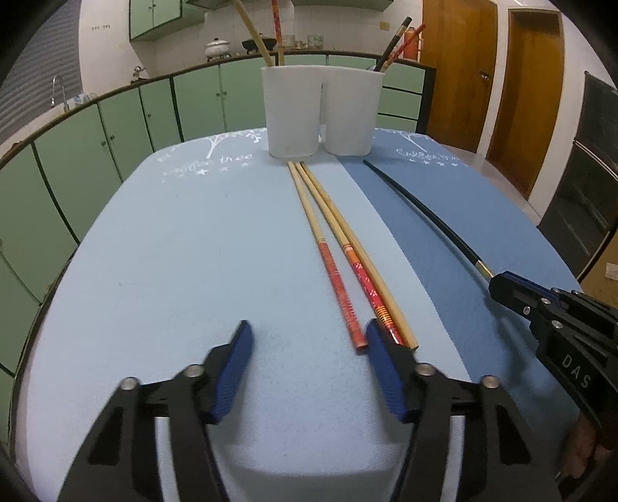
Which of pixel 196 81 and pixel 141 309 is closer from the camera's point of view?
pixel 141 309

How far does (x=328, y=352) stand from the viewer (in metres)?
0.117

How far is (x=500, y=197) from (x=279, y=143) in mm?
322

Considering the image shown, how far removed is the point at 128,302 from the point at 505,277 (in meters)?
0.260

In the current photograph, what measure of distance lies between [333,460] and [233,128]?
2.133 metres

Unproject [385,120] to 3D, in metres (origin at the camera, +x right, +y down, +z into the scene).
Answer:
(0.600, -1.116, 1.546)

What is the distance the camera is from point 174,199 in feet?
0.725

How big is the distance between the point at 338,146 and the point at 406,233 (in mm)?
172

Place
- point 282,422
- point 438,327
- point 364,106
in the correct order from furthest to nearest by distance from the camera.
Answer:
point 364,106
point 438,327
point 282,422

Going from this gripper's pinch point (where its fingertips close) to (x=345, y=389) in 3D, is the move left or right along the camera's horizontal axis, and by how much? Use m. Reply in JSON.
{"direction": "right", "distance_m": 0.018}

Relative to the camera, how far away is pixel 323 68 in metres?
0.200

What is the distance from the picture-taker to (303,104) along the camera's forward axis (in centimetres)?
23.3

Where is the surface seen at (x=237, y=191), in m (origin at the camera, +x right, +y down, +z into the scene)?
(-0.072, -0.072, 0.226)

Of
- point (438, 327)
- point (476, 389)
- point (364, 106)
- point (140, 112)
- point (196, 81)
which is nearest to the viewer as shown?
point (476, 389)

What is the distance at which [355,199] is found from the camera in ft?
0.707

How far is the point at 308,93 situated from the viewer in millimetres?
224

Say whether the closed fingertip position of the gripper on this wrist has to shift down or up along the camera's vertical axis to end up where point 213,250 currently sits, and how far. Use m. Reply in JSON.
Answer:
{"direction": "up", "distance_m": 0.044}

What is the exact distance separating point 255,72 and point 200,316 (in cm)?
193.3

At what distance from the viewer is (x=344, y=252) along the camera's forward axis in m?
0.165

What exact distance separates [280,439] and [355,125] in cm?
31.9

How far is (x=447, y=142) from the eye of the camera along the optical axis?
2040 mm

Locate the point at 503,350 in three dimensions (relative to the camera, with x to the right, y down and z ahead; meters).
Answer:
(0.128, 0.058, 0.109)

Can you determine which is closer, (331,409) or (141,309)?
(331,409)

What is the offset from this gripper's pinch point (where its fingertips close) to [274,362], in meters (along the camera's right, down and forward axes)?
(-0.017, 0.016, -0.017)

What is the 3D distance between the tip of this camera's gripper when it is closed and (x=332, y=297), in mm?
23

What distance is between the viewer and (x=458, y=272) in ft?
0.508
